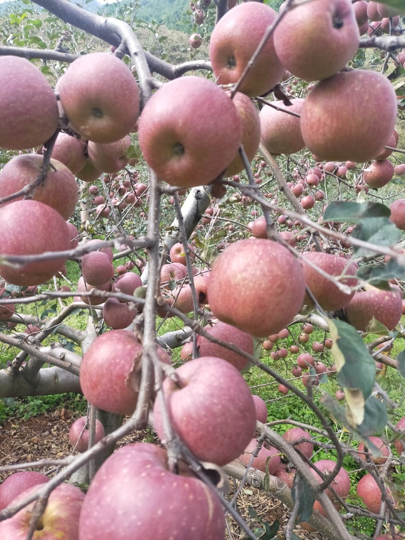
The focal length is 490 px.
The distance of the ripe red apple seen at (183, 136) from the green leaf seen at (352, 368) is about 22.5 centimetres.
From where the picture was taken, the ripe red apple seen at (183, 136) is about 39.5 centimetres away.
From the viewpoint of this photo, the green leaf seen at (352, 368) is 37.6 centimetres away.
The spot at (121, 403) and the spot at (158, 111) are 23.8 centimetres apart.
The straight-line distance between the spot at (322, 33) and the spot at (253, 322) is 24.7 centimetres.
